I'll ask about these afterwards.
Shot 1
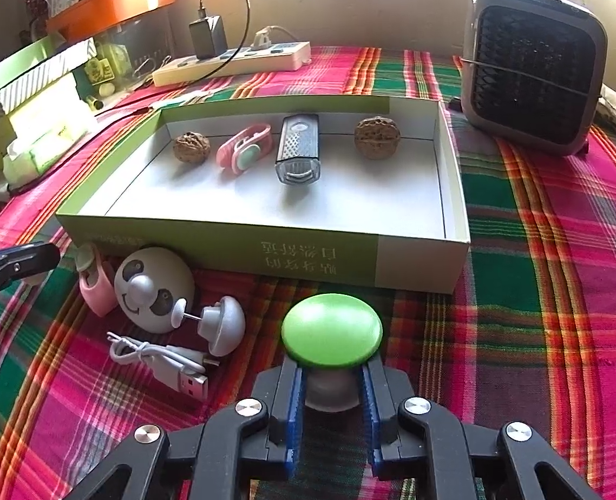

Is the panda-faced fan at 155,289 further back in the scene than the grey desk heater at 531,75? no
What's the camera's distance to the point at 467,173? 0.207 metres
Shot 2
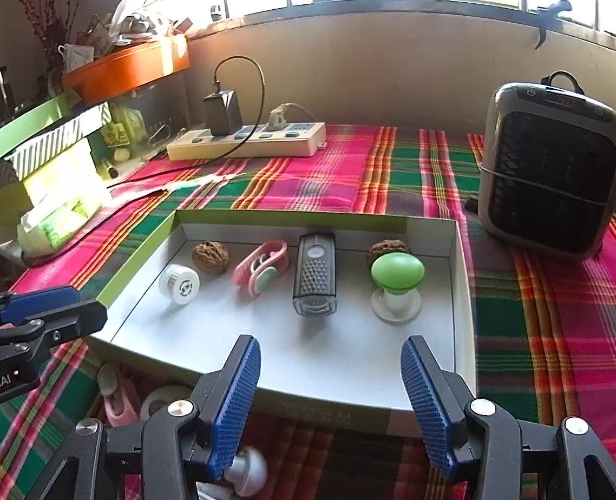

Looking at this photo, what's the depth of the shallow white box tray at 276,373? 0.185 metres
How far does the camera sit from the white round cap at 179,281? 0.225 metres
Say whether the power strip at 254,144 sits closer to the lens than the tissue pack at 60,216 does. no
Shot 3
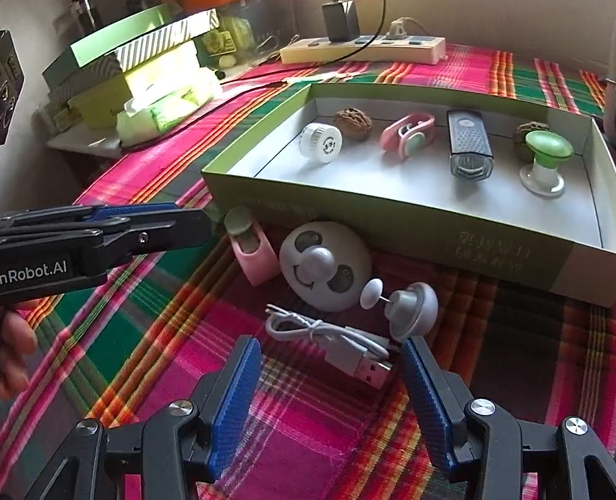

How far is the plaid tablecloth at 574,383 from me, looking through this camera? 0.096 metres
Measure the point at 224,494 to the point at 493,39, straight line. 0.669 metres
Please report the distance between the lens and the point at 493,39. 0.430 metres
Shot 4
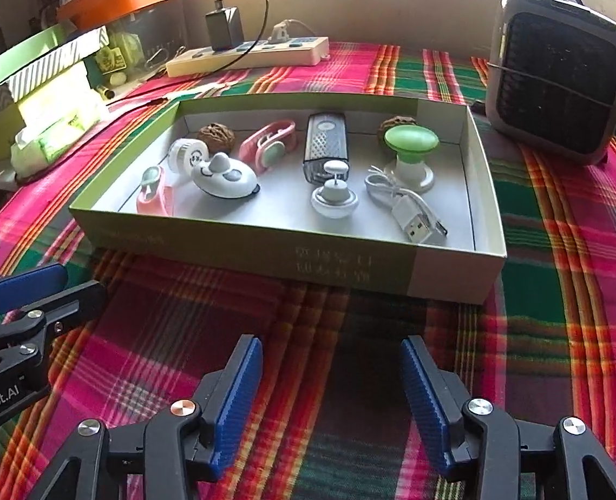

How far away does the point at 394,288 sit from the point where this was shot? 0.145 metres
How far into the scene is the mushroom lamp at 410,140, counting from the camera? 0.180 metres
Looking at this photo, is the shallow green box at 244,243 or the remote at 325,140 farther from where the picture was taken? the remote
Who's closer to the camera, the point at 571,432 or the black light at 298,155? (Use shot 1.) the point at 571,432
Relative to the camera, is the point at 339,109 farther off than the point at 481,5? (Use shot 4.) no
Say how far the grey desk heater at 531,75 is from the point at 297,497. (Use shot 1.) 0.287 metres
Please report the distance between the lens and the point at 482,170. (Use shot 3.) 0.179 metres
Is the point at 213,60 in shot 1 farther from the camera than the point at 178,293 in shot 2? yes
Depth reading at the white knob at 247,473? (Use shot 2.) 0.122 metres
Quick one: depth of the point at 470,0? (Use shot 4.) 0.385 metres
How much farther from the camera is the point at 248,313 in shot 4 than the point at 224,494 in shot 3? 0.050 metres
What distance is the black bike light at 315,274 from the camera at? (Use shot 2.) 0.213 metres
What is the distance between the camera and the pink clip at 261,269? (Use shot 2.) 0.234 metres
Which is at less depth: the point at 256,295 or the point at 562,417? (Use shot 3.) the point at 562,417
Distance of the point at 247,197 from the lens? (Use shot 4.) 0.208 metres
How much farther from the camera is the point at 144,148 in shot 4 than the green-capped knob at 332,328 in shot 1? 0.123 metres
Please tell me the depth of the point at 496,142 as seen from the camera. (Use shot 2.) 0.208 metres
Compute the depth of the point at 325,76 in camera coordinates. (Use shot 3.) 0.390 metres
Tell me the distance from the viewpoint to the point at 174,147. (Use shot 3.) 0.337 metres
